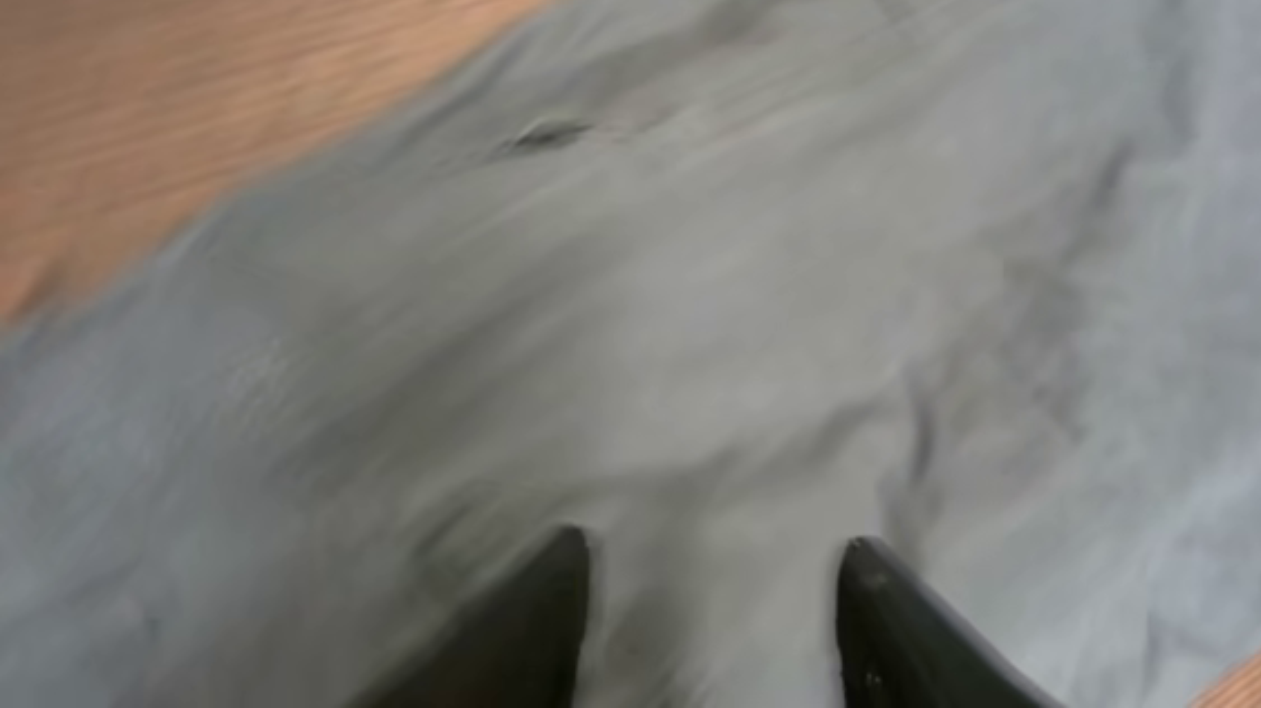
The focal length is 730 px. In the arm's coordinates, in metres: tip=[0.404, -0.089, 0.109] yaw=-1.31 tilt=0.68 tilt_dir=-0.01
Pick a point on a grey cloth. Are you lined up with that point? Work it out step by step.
Grey cloth: at (899, 236)
Spot straight below the gripper: (626, 502)
Offset right in the picture ≈ 0.088 m
Offset up in the picture ≈ 0.086 m
Picture right, in the arm's axes = (cos(yaw), sin(yaw)) = (cos(-1.31), sin(-1.31)) = (0.258, -0.966)
Picture up, in the arm's axes = (-sin(yaw), cos(yaw)) = (0.966, 0.258)
Move = offset right × picture right + offset up × picture up = 0.088 × (0.258, -0.966) + 0.086 × (0.966, 0.258) = (0.106, -0.063) m
Target = tip + move = (0.404, -0.089) + (0.106, -0.063) = (0.510, -0.152) m
Length of the move = √(0.106² + (-0.063)²) = 0.123 m
Lined up (within 0.02 m)? 0.123 ≥ 0.02, so no
